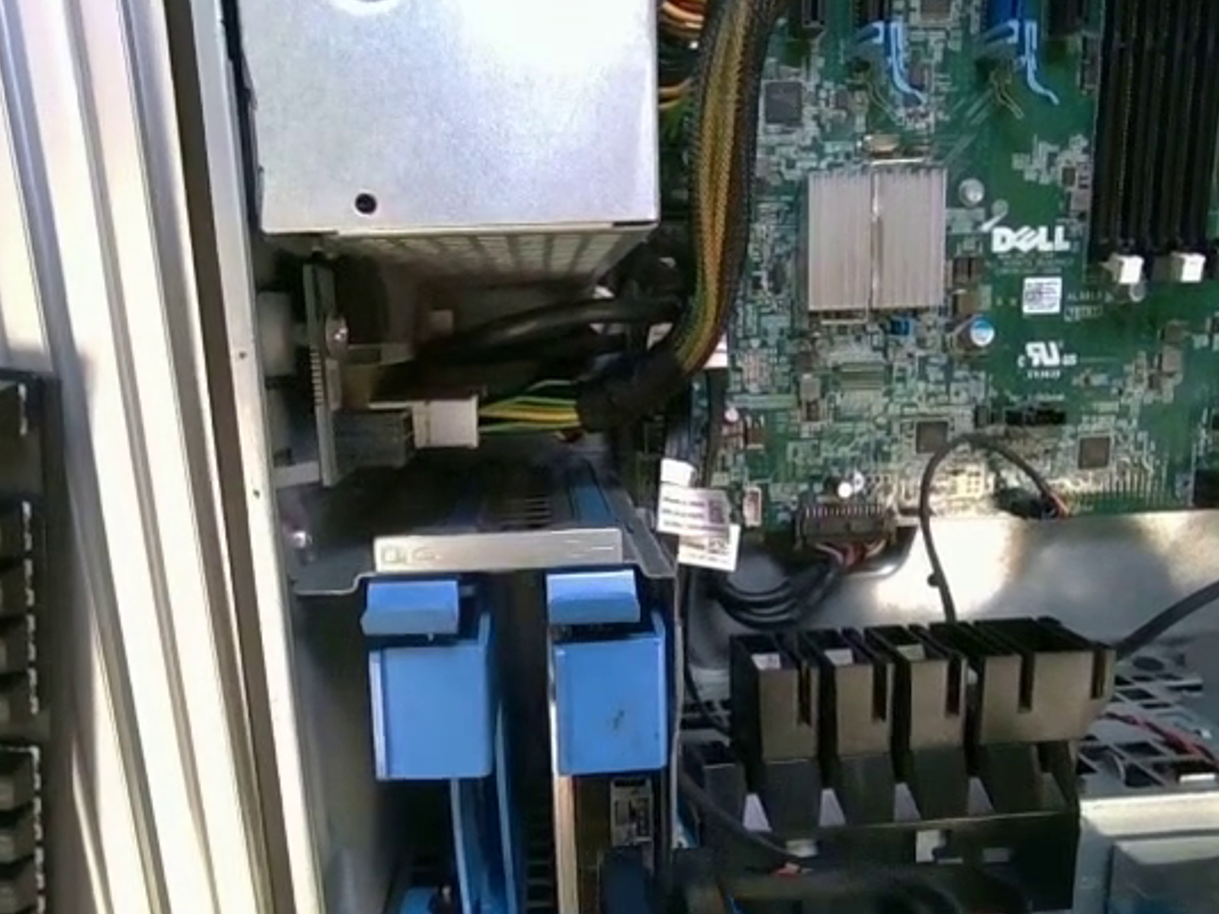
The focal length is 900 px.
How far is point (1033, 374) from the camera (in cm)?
29.4
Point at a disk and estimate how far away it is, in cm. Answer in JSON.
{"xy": [611, 812], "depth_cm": 17.7}
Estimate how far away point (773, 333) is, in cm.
28.6
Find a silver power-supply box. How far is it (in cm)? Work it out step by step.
Location: (454, 96)
Edges: (254, 124), (657, 124)
Size in pixels = 657 − 254 = 403 px
True size ≈ 6.1 cm
Distance = focal length × true size / size in pixels = 900 × 6.1 / 403 = 13.6 cm
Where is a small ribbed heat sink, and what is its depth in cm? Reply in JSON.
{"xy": [878, 231], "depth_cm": 27.3}
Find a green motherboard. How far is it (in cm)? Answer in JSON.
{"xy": [999, 245], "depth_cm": 28.4}
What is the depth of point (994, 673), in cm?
23.5
